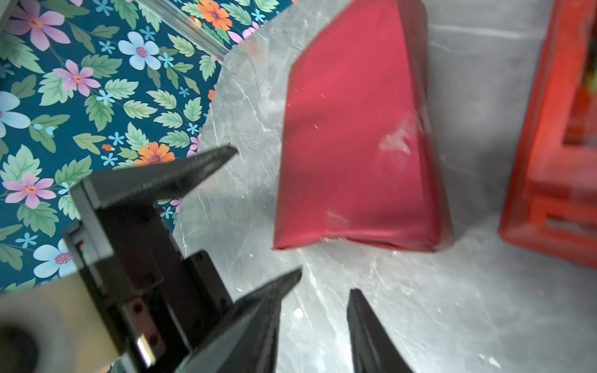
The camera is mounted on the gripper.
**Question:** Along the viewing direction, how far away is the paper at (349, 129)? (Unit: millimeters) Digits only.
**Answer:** 162

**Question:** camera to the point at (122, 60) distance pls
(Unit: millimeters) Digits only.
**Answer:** 533

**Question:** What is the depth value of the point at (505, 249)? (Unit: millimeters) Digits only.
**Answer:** 149

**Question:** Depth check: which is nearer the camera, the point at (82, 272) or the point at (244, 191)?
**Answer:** point at (82, 272)

